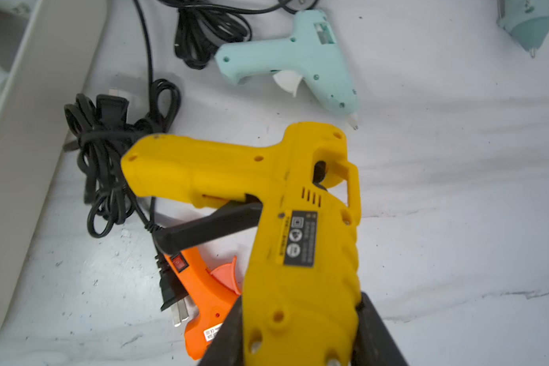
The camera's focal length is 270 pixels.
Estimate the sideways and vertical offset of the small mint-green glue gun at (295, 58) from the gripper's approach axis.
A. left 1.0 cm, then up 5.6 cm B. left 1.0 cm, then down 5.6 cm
A.
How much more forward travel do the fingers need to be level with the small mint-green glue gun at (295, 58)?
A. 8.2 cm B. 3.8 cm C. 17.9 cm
C.
